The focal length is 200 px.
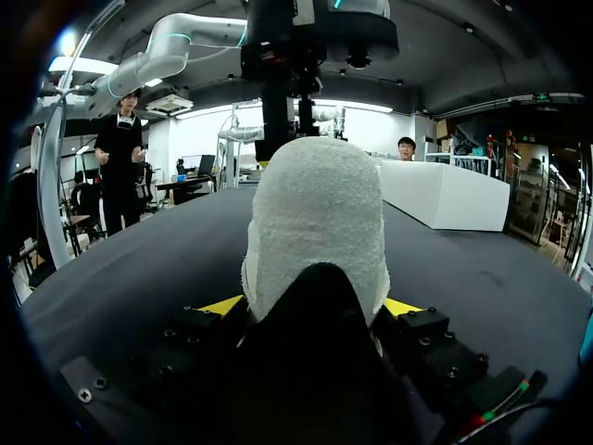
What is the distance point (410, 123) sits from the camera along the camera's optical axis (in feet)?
13.308

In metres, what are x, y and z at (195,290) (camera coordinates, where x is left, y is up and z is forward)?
(0.109, -0.059, 0.154)

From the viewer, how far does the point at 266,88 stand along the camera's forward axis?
8.9 centimetres

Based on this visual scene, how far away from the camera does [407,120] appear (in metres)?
4.032

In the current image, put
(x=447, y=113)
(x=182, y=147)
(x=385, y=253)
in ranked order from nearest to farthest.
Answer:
(x=385, y=253), (x=447, y=113), (x=182, y=147)

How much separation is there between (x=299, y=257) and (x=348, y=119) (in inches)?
192.27

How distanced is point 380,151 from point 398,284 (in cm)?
474.9

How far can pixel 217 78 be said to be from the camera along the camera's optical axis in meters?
3.512

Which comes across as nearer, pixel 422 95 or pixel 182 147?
pixel 422 95

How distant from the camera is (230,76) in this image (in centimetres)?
355.2

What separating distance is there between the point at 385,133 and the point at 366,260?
5040 millimetres

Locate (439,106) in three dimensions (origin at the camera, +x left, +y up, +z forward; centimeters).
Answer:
(-305.4, 288.2, 316.4)

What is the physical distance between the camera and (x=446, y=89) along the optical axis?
8.777ft

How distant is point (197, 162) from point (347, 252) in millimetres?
5641

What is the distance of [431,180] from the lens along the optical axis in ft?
1.168

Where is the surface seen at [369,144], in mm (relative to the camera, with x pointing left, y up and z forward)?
(-1415, 2019, 4228)

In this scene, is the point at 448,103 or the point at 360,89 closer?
the point at 448,103

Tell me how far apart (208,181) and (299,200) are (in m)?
2.223

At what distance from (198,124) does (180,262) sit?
18.766 feet

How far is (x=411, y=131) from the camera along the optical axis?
160.75 inches

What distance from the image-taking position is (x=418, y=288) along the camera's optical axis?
17.0cm

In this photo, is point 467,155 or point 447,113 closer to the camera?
point 467,155

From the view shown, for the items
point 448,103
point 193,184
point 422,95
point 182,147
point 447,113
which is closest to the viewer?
point 193,184
